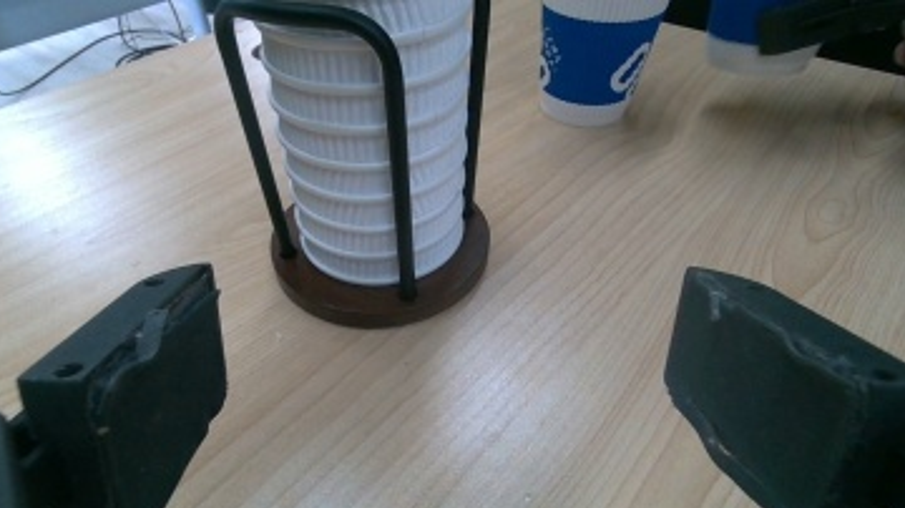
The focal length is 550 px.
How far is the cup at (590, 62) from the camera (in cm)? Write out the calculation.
Physical span ≈ 6.1 cm
Edge pixels: (541, 62), (644, 62)
Apparent span = 644 − 541 = 103 px
Depth = focal length × physical span ÷ apparent span = 550 × 6.1 ÷ 103 = 32.6 cm
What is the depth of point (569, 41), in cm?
32.1
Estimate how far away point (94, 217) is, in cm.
30.4
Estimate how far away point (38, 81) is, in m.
1.84
